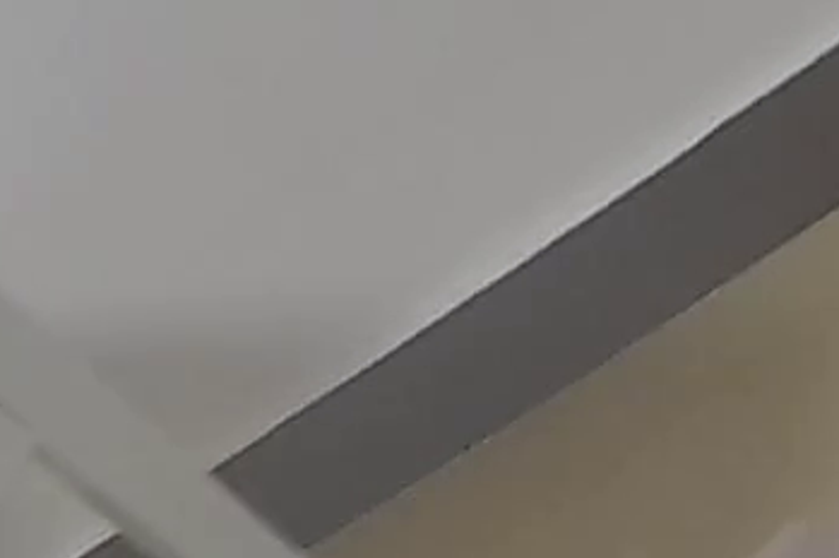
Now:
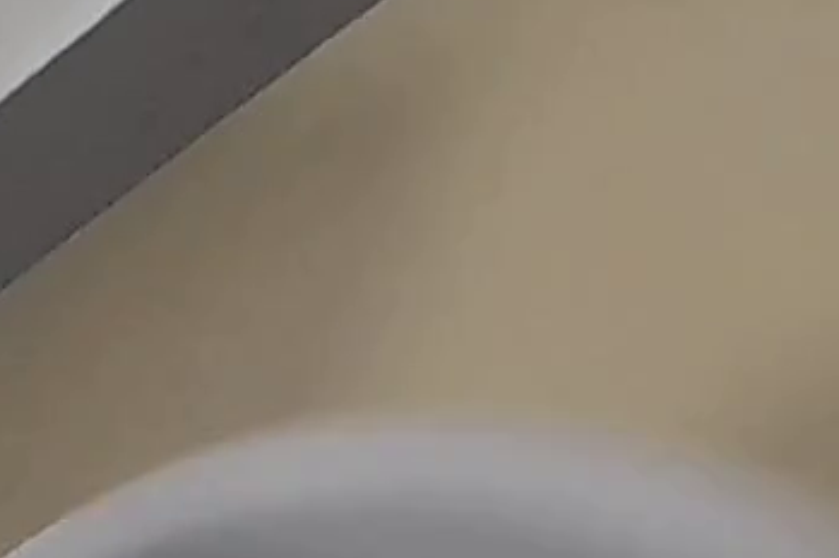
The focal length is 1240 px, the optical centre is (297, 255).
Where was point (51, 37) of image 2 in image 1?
[487, 263]
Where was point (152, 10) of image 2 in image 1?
[578, 247]
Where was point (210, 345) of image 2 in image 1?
[626, 546]
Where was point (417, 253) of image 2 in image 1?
[825, 477]
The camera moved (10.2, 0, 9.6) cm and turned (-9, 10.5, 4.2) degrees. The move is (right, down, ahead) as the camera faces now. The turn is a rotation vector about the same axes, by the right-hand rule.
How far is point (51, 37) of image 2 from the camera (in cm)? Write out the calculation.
Same point in image 1: (487, 263)
Lens distortion: small
With the camera's turn undone = (487, 263) rotated by (9, -10.5, -4.2) degrees = (252, 62)
Shift in x = 252 - 51 = 201 px
Pixels from centre = 252 - 297 = -45 px
Depth = (focal length × move right - pixels from centre × move ahead) / shift = (1240 × 10.2 - (-45) × 9.6) / 201 = (12648 - (-432)) / 201 = 13080 / 201 = 65.1 cm
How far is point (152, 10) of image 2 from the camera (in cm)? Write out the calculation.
Same point in image 1: (578, 247)
Lens distortion: small
With the camera's turn undone = (578, 247) rotated by (9, -10.5, -4.2) degrees = (340, 40)
Shift in x = 340 - 152 = 188 px
Pixels from centre = 340 - 297 = 43 px
Depth = (focal length × move right - pixels from centre × move ahead) / shift = (1240 × 10.2 - 43 × 9.6) / 188 = (12648 - 412.8) / 188 = 12235.2 / 188 = 65.1 cm
